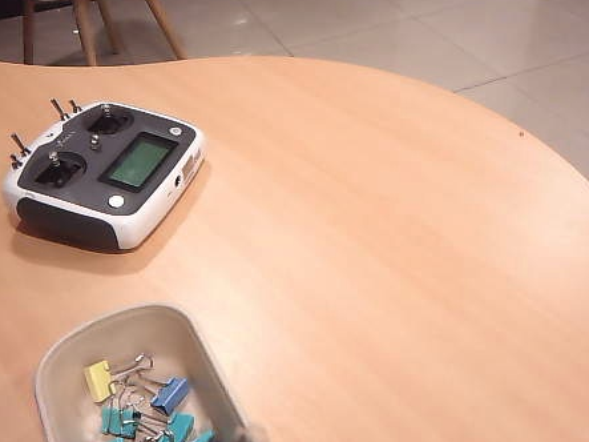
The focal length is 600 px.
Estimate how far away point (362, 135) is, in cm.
68.2
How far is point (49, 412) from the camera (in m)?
0.392
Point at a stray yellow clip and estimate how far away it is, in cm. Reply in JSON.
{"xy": [96, 374], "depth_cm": 44.1}
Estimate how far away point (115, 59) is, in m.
2.533
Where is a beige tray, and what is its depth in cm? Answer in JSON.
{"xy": [158, 330], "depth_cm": 45.4}
